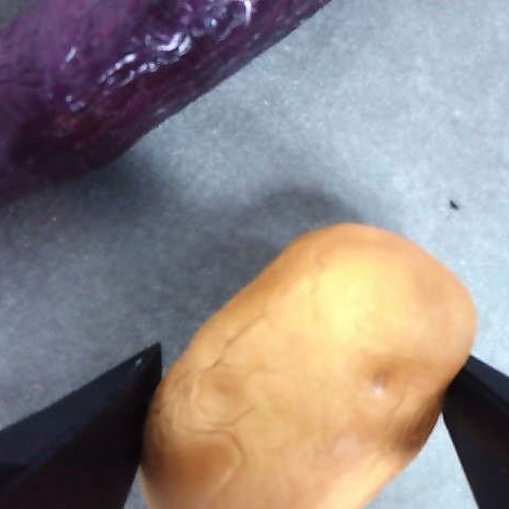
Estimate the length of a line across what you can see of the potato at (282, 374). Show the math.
Physical size ≈ 5.1 cm
Opposite edges: (221, 310), (387, 483)
Apparent size = √((387 − 221)² + (483 − 310)²) = 240 px
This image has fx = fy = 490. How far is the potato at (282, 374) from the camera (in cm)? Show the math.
Depth = focal length × physical size ÷ apparent size = 490 × 5.1 ÷ 240 = 10.4 cm
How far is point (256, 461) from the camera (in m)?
0.094
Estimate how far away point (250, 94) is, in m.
0.152
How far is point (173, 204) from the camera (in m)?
0.150
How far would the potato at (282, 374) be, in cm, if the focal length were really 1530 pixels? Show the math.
Depth = focal length × physical size ÷ apparent size = 1530 × 5.1 ÷ 240 = 32.5 cm
